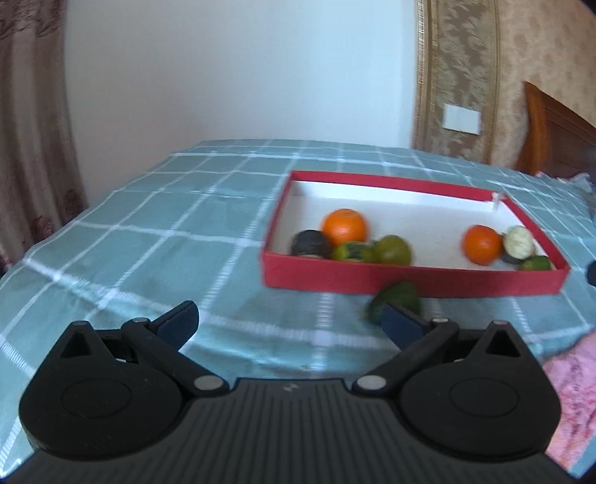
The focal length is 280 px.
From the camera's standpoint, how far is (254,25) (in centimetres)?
67.5

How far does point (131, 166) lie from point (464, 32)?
50.15 inches

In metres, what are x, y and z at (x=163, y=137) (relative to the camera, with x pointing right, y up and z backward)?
(-0.424, 0.330, -0.818)

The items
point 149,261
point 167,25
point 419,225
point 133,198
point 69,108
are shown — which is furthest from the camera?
point 69,108

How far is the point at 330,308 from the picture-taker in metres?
0.20

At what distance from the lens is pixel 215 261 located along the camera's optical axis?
0.810 feet

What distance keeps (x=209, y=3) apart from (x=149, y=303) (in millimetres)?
900

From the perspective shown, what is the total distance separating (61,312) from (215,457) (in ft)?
0.76

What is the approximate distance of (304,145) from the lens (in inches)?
25.08

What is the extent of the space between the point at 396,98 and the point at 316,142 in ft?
1.38

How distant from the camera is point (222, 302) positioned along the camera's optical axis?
20.2 cm

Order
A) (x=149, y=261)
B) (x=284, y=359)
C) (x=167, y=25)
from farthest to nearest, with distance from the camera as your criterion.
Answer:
(x=167, y=25) → (x=149, y=261) → (x=284, y=359)

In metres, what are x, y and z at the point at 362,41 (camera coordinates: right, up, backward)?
(0.235, 0.637, -0.723)

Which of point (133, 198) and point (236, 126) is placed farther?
point (236, 126)

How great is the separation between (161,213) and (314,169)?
0.27 metres

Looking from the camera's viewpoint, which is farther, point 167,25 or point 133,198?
point 167,25

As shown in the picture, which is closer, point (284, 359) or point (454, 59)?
point (284, 359)

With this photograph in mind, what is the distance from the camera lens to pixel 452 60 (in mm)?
679

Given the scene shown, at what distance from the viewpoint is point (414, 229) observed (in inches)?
11.41

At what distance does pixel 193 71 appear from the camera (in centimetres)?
72.7

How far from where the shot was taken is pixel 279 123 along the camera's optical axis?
845mm

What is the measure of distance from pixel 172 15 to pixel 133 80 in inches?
9.91

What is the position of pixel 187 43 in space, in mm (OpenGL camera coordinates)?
(-325, 607, -675)
